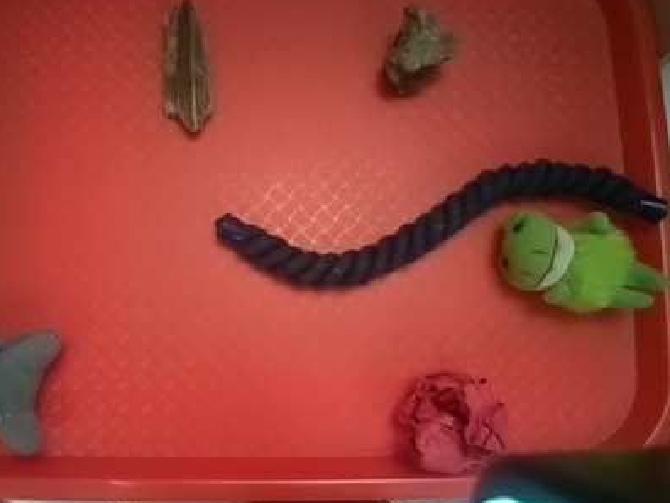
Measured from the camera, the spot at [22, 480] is 8.8 in away.
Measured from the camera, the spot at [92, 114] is 10.7 in away.
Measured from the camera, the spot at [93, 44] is 11.0 in away.
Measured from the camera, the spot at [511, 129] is 12.0 in away.
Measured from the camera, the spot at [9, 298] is 9.7 in away.
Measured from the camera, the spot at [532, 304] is 11.4 in away.
